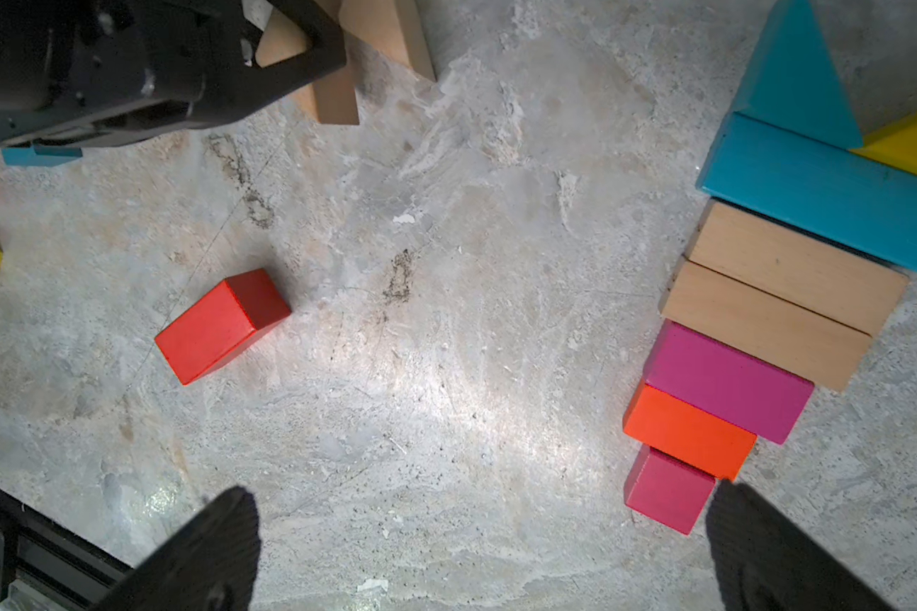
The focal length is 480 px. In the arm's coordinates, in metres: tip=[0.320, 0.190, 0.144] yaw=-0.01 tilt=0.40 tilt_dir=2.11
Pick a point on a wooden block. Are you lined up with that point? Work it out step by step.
Wooden block: at (763, 329)
Going straight down, the gripper lands at: (542, 352)
Gap right in the picture ≈ 0.091 m
Gap up in the picture ≈ 0.020 m
Picture right, in the arm's axes = (cos(yaw), sin(yaw)) = (cos(-0.01), sin(-0.01)) = (1.000, -0.010)
Picture up, in the arm's axes = (-sin(yaw), cos(yaw)) = (0.010, 1.000)
Move = gap right × picture right + gap up × picture up = 0.091 × (1.000, -0.010) + 0.020 × (0.010, 1.000) = (0.091, 0.019) m
Target = tip + move = (0.320, 0.190) + (0.091, 0.019) = (0.411, 0.209) m
Length of the move = √(0.091² + 0.019²) = 0.093 m
Lined up (within 0.02 m)? 0.093 ≥ 0.02, so no
